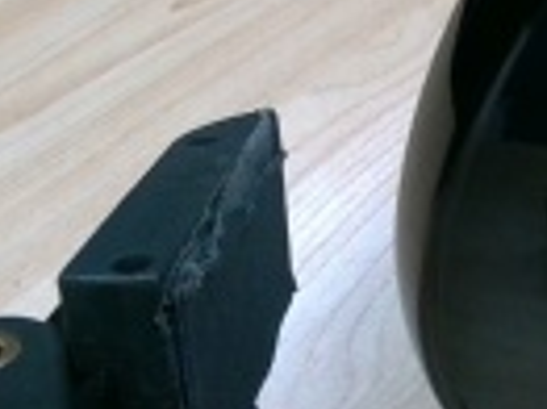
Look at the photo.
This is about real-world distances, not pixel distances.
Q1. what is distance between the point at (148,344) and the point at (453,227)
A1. Approximately 3.5 cm

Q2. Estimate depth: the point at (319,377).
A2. Approximately 22.8 cm

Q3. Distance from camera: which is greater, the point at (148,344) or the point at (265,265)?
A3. The point at (265,265)

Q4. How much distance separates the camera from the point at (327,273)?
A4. Approximately 24.7 cm

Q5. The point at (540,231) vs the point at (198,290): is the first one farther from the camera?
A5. Yes

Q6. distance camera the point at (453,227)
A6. Approximately 9.4 cm

